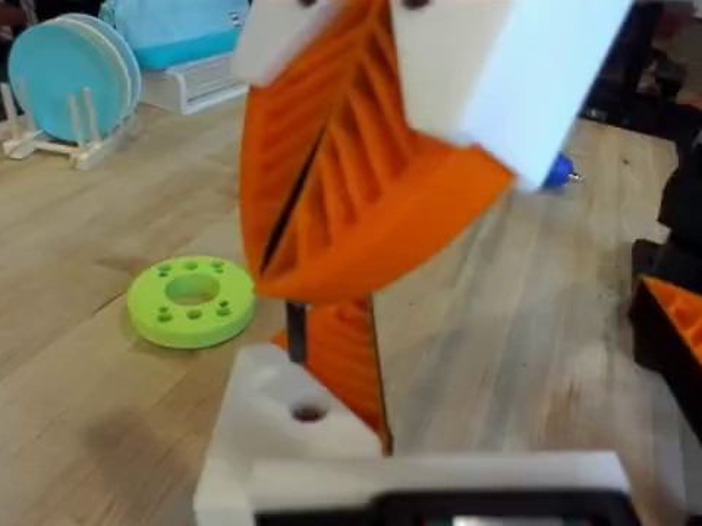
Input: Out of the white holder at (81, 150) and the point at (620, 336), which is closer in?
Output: The point at (620, 336).
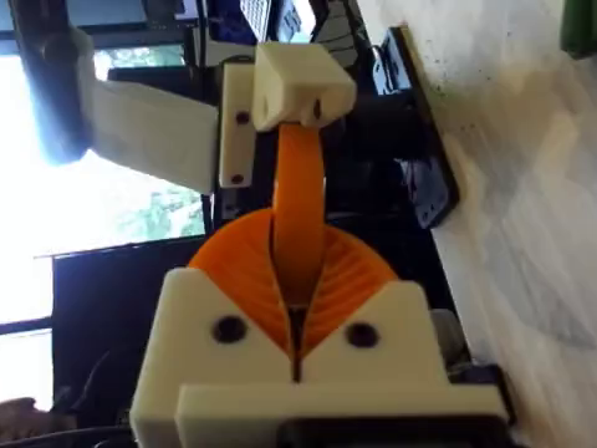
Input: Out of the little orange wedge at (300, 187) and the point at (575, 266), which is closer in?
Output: The little orange wedge at (300, 187).
